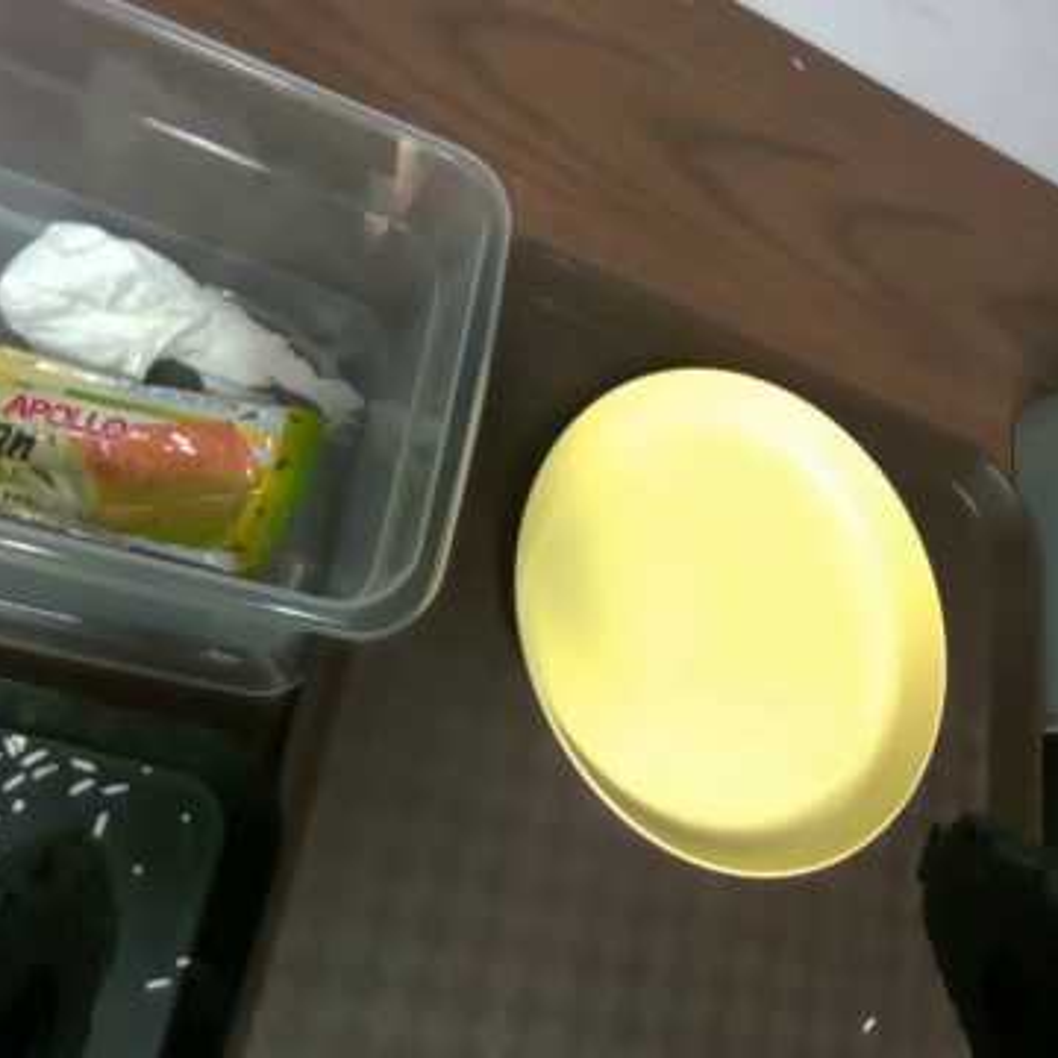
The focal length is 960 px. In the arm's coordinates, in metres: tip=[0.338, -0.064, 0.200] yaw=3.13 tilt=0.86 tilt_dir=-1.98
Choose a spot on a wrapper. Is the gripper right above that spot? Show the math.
Wrapper: at (48, 436)
Where the gripper would land: (219, 848)
Offset right in the picture ≈ -0.060 m
Offset up in the picture ≈ 0.110 m
Picture right, in the arm's axes = (cos(yaw), sin(yaw)) = (cos(3.13), sin(3.13)) = (-1.000, 0.012)
Picture up, in the arm's axes = (-sin(yaw), cos(yaw)) = (-0.012, -1.000)
Move = offset right × picture right + offset up × picture up = -0.060 × (-1.000, 0.012) + 0.110 × (-0.012, -1.000) = (0.059, -0.111) m
Goal = tip + move = (0.338, -0.064) + (0.059, -0.111) = (0.397, -0.175) m
Length of the move = √(0.059² + (-0.111)²) = 0.126 m
Lined up (within 0.02 m)? 0.126 ≥ 0.02, so no
